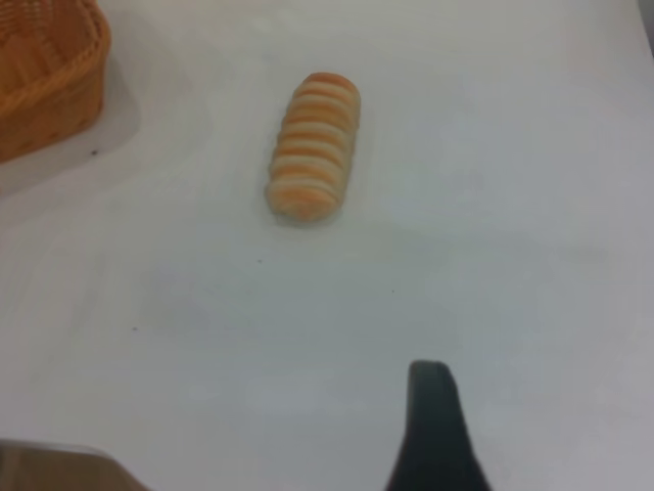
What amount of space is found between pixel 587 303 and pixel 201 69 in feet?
1.328

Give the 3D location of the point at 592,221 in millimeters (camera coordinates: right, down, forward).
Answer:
(228, -25, 528)

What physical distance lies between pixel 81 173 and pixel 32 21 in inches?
6.29

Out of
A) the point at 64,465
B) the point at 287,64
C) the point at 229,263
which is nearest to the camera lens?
the point at 64,465

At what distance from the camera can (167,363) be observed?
44.8 centimetres

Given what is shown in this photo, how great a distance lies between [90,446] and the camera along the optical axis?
41.7 cm

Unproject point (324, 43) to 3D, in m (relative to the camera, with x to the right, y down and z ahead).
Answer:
(0.003, -0.209, 0.629)

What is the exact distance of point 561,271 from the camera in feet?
1.646

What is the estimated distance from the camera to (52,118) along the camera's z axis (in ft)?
1.653

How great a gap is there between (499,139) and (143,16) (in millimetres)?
375

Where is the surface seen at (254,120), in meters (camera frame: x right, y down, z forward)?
(-0.061, -0.120, 0.572)

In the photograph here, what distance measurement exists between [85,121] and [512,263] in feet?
1.240

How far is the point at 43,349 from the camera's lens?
1.476ft

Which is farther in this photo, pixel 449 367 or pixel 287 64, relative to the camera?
pixel 287 64

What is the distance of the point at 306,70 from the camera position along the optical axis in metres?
0.609

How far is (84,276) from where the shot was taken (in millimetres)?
482

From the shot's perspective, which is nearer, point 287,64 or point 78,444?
point 78,444

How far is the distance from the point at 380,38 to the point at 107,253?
348mm

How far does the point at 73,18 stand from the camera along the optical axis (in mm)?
540

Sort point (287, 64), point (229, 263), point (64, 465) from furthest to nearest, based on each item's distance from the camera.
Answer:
point (287, 64), point (229, 263), point (64, 465)

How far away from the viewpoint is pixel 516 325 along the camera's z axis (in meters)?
0.475

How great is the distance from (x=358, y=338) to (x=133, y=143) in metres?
0.265
